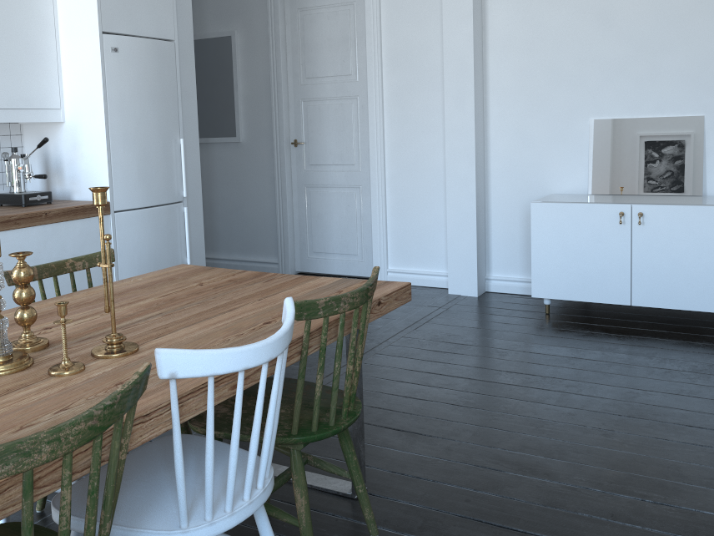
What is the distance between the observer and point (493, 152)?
527 centimetres

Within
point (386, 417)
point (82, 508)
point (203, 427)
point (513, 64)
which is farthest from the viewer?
point (513, 64)

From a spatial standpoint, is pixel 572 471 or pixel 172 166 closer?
pixel 572 471

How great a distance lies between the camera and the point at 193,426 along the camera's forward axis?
2062 mm

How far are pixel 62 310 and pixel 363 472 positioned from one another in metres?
1.30

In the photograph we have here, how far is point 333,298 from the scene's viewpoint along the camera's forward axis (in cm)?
189

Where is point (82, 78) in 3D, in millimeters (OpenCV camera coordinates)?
(-1537, -1058, 4004)

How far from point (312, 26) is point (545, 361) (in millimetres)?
3407

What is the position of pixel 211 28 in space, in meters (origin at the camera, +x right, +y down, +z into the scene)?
(-1.28, -2.09, 6.26)

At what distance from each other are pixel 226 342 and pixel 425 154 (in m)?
3.90

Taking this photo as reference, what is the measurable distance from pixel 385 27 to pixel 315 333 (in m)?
4.06

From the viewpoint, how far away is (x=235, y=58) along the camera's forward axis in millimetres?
6162

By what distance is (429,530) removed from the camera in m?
2.35

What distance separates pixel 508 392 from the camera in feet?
11.4

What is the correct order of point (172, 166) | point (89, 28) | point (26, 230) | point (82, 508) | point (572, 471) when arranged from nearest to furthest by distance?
point (82, 508)
point (572, 471)
point (26, 230)
point (89, 28)
point (172, 166)

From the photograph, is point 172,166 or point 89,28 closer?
point 89,28

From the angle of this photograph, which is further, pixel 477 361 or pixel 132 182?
pixel 132 182

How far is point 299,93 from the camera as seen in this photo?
602 cm

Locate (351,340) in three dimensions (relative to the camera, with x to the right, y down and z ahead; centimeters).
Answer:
(-2, 19, 202)

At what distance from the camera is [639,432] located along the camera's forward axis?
9.88 feet

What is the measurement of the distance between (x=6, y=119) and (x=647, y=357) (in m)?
3.59

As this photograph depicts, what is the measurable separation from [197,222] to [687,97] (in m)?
3.25

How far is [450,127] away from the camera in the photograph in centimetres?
518
